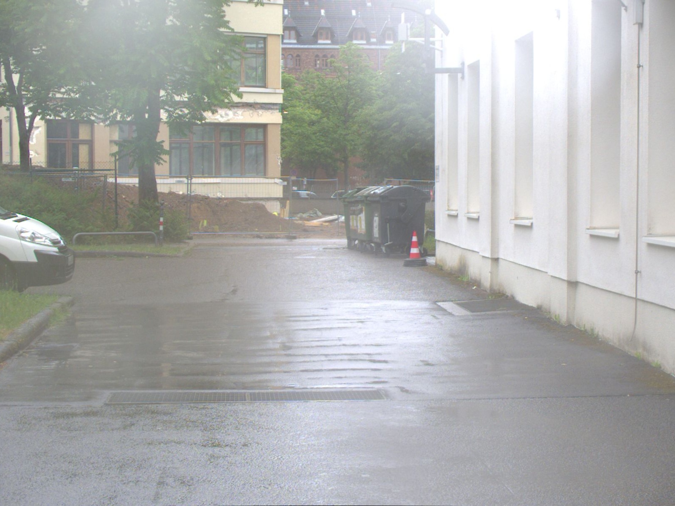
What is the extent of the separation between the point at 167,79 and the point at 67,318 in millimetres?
18183

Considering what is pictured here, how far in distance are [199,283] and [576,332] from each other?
28.7 feet

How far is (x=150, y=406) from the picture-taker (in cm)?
1055

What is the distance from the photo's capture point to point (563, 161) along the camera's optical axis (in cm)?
1567

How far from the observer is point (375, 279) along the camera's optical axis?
2280 centimetres

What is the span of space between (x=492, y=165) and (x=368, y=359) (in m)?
7.39

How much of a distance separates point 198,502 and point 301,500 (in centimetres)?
52

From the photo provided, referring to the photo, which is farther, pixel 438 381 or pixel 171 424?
pixel 438 381

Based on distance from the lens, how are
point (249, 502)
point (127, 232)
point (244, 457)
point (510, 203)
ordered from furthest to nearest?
point (127, 232), point (510, 203), point (244, 457), point (249, 502)

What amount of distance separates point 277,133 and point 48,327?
5353cm

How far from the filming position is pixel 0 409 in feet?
33.8

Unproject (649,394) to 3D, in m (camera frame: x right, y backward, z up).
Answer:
(2.34, -10.86, -1.06)

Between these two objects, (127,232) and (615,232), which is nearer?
(615,232)

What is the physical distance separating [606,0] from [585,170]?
5.84 ft

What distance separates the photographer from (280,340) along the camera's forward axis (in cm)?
1488

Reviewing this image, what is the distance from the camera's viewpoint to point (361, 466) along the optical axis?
26.7 feet

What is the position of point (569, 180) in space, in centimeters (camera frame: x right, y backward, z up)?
(246, -1534, 77)

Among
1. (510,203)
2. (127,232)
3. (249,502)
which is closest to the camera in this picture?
(249,502)

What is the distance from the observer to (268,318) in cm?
1710

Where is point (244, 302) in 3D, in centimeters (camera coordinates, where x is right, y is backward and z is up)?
(-124, -1926, -65)

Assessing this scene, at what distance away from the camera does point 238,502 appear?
7.11 metres

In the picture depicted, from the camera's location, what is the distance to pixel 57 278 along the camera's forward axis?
19177 mm

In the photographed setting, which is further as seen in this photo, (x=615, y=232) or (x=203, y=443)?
(x=615, y=232)
